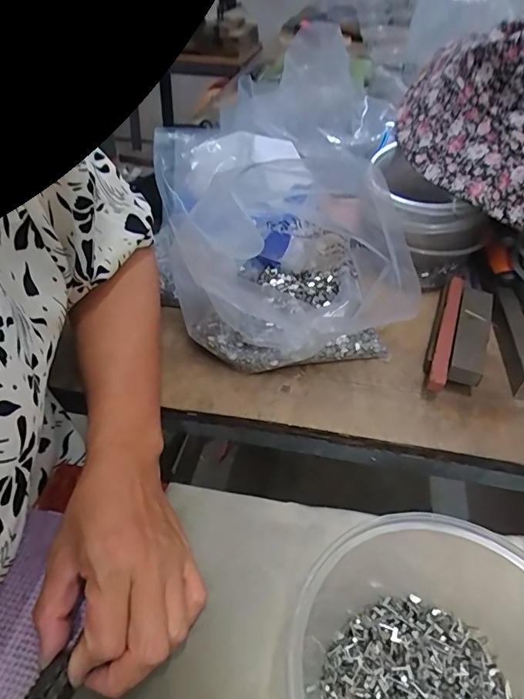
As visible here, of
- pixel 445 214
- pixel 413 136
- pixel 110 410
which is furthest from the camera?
pixel 413 136

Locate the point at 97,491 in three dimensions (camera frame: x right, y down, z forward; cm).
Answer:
(-9.4, 8.1, 25.5)

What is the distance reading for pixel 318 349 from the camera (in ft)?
1.212

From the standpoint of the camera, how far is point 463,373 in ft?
1.114

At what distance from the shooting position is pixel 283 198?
0.373 metres

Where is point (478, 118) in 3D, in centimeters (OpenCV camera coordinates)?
(17.6, -18.7, 36.2)

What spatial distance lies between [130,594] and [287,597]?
0.096 metres

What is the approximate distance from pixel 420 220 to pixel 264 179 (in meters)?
0.141

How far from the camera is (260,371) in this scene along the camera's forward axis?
36.9cm

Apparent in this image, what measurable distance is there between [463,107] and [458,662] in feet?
1.303

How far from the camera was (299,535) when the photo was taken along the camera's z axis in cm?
30.2

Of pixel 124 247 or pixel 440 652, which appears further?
pixel 124 247

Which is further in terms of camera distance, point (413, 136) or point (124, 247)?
point (413, 136)

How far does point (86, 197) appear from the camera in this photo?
25.8 cm

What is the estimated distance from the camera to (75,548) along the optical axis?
9.53 inches

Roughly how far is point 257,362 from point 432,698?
0.233m

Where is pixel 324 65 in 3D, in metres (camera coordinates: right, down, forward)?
(0.061, -0.277, 0.436)

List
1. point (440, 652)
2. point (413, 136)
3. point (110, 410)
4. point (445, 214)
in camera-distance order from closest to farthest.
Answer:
point (440, 652)
point (110, 410)
point (445, 214)
point (413, 136)

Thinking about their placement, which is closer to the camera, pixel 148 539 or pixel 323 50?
pixel 148 539

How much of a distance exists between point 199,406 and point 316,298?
145 mm

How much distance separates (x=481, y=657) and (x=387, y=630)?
0.051 meters

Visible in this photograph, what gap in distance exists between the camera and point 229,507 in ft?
1.078

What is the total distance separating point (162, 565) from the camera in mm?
245
